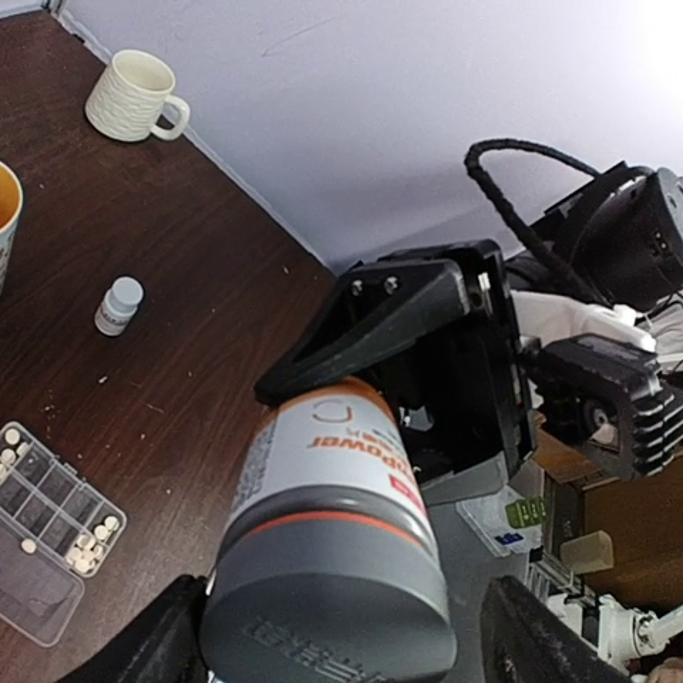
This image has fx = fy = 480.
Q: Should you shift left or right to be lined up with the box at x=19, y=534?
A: left
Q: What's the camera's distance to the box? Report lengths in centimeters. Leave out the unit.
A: 29.5
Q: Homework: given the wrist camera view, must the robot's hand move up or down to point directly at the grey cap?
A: up
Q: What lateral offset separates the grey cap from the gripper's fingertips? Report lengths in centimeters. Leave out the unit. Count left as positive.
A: 0.3
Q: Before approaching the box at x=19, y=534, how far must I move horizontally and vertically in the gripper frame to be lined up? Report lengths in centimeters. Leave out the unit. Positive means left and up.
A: 25.3, -16.0
